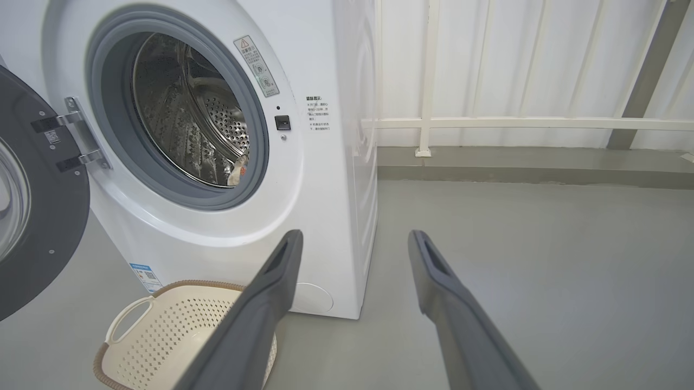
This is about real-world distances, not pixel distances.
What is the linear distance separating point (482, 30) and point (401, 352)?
1.02m

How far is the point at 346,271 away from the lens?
0.48 m

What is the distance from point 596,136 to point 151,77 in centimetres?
151.5

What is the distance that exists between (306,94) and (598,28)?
1.10m

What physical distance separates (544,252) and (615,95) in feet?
2.39

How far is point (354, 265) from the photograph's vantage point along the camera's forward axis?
47.3 centimetres

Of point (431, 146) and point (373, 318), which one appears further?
point (431, 146)

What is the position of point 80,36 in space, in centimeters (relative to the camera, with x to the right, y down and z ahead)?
(-38.5, -22.9, 35.9)

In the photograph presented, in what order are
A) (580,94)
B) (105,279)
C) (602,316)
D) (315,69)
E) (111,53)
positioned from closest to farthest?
(315,69)
(111,53)
(602,316)
(105,279)
(580,94)

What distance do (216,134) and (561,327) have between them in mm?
898

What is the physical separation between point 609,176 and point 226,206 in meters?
1.26

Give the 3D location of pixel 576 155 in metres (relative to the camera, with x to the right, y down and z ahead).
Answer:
(0.912, -0.152, 1.029)

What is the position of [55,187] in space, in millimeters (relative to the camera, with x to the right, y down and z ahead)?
(-477, -11, 411)

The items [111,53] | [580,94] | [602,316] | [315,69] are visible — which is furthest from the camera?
[580,94]

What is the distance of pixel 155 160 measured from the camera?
50.8cm

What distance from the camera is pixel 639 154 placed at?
0.99m

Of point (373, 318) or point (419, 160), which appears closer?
point (373, 318)

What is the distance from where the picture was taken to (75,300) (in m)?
0.69

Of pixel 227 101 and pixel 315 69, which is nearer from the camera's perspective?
pixel 315 69

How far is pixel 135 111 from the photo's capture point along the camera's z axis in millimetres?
478

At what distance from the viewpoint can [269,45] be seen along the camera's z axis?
0.32m

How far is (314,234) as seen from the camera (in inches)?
17.55

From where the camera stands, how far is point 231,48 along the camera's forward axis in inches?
13.19
